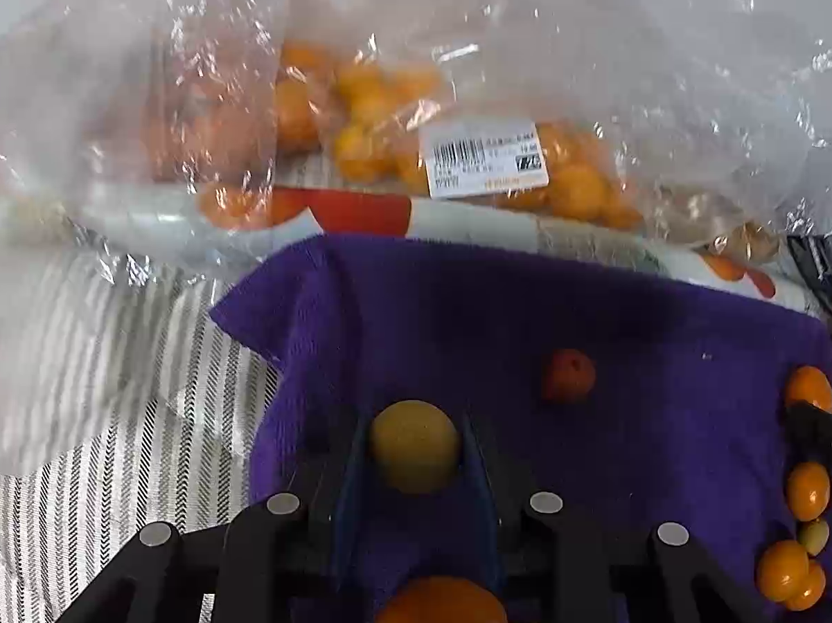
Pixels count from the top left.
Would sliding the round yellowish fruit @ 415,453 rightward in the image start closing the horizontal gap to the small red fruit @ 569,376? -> yes
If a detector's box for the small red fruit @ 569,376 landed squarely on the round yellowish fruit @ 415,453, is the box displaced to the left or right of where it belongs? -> left
